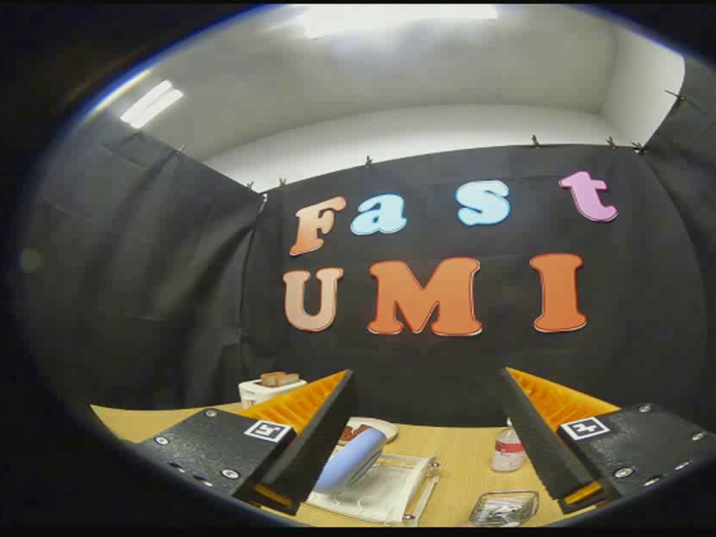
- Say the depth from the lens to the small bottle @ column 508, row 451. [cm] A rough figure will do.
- 30 cm
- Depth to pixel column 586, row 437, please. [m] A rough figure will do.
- 0.05 m
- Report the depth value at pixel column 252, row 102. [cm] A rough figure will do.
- 147 cm
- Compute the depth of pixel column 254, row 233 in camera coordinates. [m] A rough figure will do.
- 1.21 m
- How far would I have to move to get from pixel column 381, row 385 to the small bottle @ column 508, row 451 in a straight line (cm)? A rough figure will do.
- 50 cm
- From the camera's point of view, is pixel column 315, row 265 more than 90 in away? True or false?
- false
